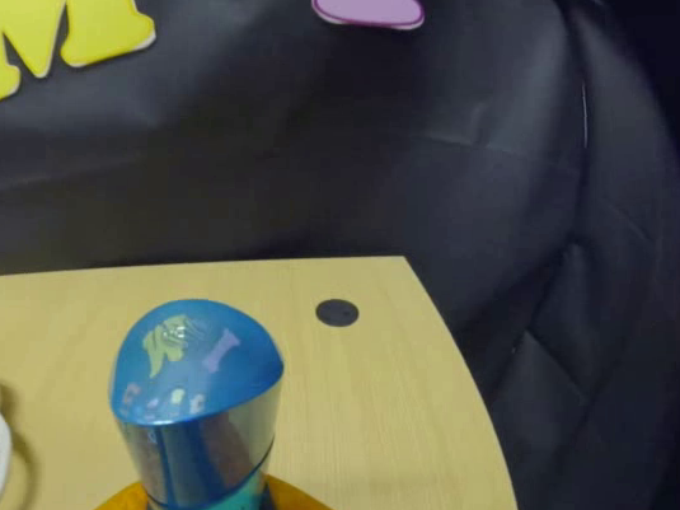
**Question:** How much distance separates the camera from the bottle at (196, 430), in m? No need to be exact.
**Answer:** Approximately 0.07 m.

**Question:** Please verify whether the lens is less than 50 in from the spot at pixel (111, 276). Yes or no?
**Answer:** Yes.

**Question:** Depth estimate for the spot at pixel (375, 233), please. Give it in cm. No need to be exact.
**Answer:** Estimated at 66 cm.

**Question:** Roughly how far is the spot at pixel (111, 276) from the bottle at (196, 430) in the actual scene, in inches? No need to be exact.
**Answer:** Estimated: 25 in.

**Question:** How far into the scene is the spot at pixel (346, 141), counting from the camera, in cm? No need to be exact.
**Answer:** Depth: 57 cm.

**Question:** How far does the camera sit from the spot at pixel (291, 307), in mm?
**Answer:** Estimated at 533 mm.

